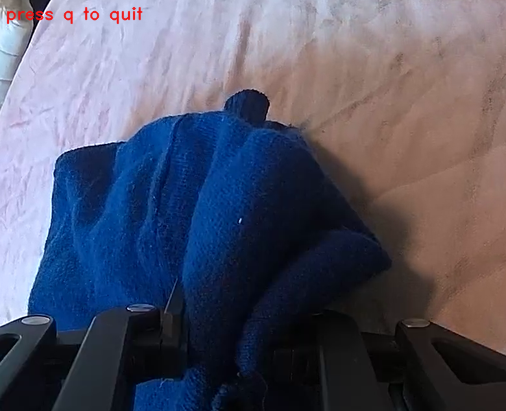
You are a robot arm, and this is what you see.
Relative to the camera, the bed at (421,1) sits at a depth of 0.160 m.
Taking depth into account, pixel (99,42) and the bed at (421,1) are 0.357 m apart.
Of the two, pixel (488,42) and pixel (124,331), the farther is pixel (488,42).
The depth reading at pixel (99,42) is 0.435 m.
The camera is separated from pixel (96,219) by 0.210 m.
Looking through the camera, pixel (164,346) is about 0.092 m away.
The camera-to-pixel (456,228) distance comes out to 0.129 m.
